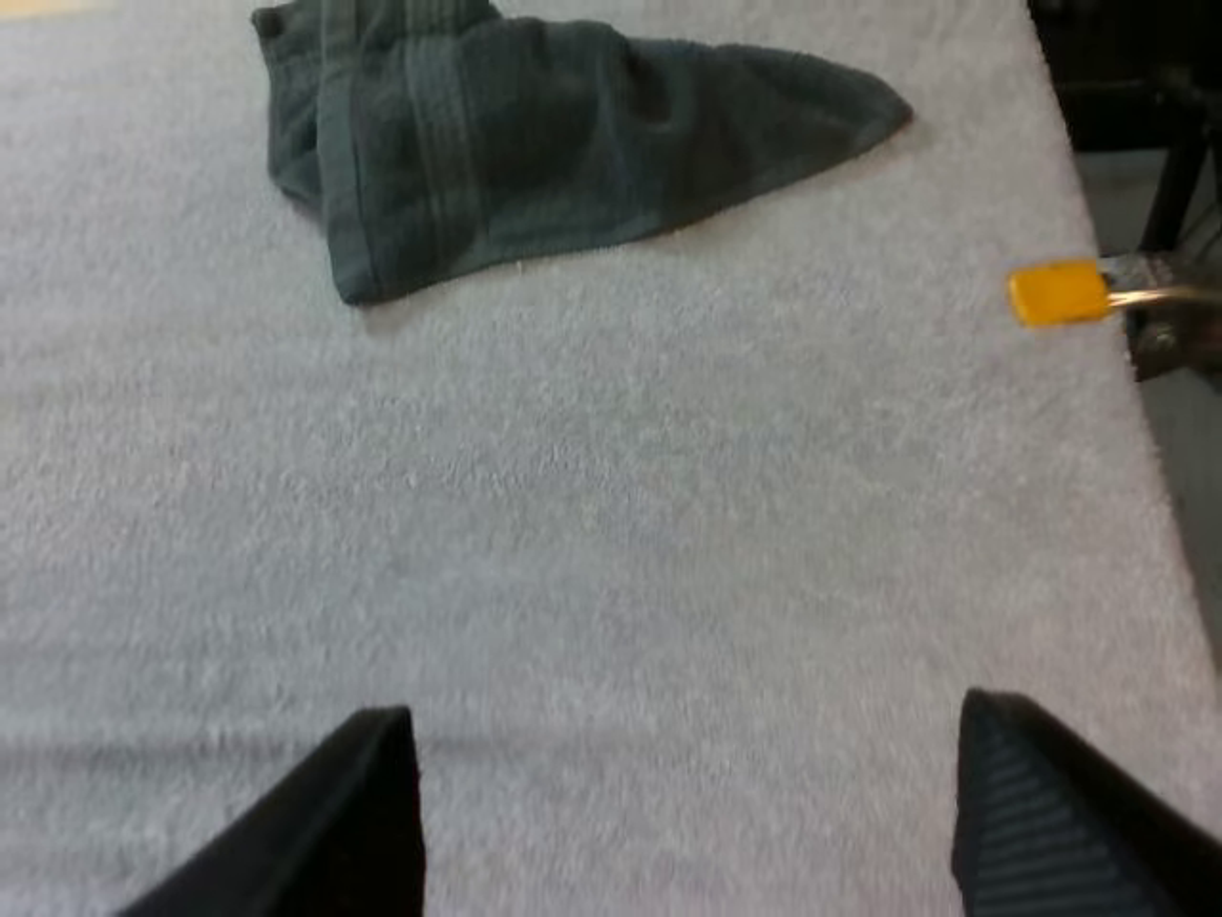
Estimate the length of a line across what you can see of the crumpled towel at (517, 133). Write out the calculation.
Actual size: about 29.3 cm
Edges: (269, 159), (897, 94)
Size in the image = sqrt((897 - 269)^2 + (159 - 94)^2) = 631 px
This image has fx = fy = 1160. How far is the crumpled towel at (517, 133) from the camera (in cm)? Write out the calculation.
Distance = focal length * actual size / size in the image = 1160 * 29.3 / 631 = 53.9 cm
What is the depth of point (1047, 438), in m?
0.444
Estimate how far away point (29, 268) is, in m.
0.561
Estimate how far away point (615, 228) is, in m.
0.523
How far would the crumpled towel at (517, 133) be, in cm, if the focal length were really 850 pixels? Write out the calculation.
Distance = focal length * actual size / size in the image = 850 * 29.3 / 631 = 39.5 cm
